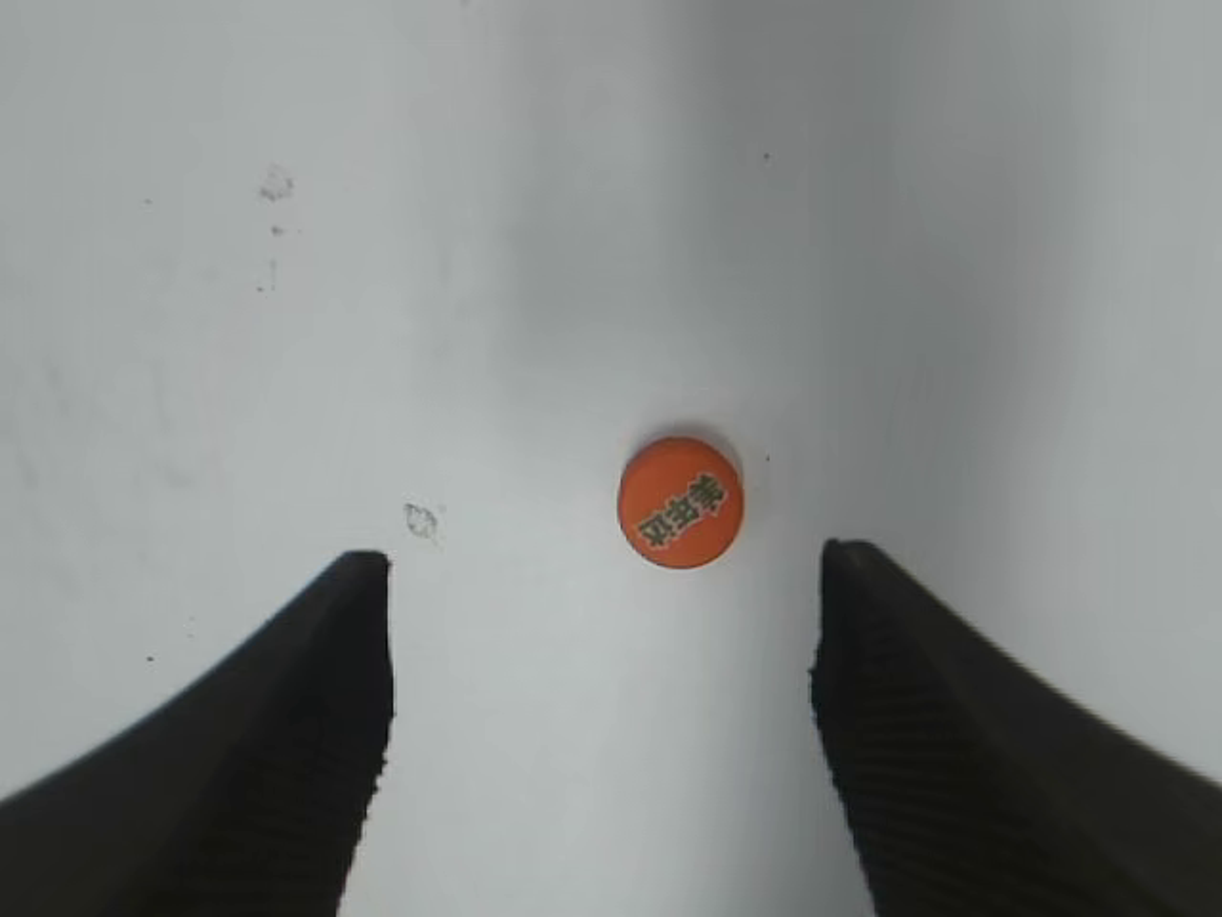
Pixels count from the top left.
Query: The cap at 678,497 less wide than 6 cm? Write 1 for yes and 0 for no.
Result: 1
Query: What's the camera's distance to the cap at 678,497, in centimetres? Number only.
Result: 21.4
